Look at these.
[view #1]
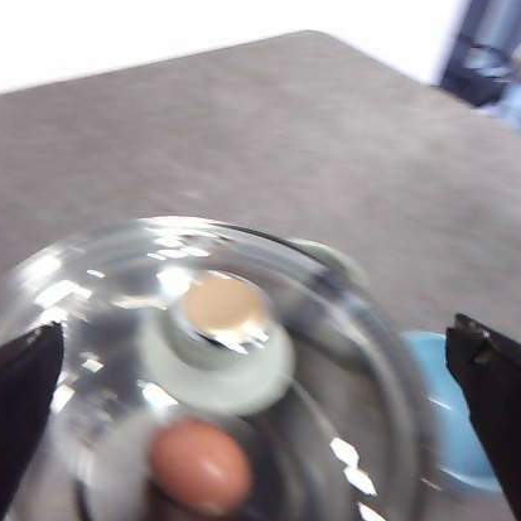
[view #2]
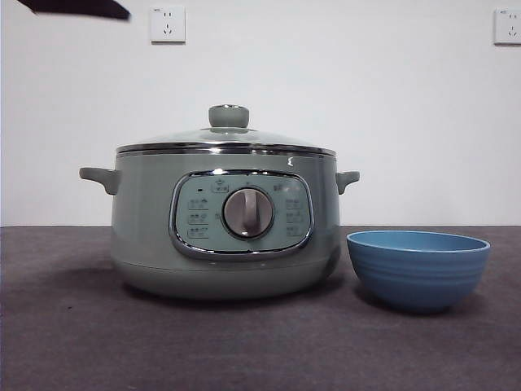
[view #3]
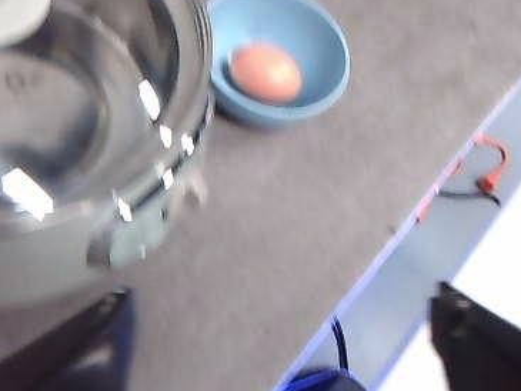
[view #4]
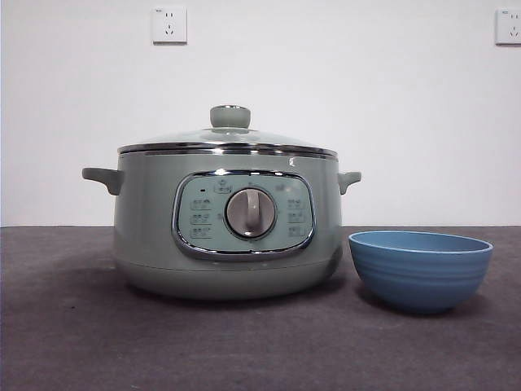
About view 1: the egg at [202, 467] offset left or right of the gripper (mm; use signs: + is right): -30
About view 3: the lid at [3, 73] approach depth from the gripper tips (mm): 306
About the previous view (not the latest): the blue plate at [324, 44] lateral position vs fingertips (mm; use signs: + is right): 32
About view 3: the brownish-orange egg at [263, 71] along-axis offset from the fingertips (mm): 371
